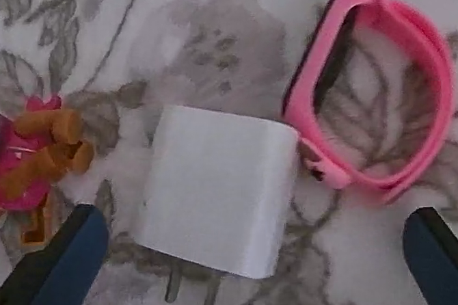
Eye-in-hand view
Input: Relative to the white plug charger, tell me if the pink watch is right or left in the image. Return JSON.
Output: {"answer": "right"}
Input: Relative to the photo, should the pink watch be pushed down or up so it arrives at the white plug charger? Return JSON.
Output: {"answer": "down"}
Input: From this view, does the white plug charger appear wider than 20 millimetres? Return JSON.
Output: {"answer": true}
